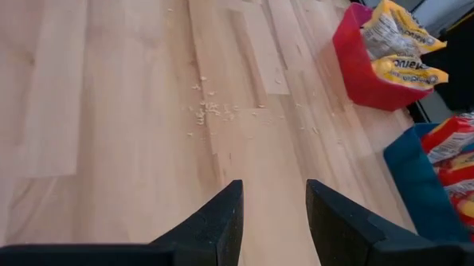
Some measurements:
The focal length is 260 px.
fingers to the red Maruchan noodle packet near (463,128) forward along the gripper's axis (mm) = 198
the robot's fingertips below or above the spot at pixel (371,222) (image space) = above
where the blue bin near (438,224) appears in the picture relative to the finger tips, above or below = below
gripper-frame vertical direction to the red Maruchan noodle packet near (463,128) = down
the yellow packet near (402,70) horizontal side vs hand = right
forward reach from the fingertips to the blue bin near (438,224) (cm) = 17.7
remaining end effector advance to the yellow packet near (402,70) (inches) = 12.4
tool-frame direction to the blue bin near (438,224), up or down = down
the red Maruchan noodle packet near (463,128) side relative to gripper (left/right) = right
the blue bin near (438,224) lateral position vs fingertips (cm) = right: 22.9
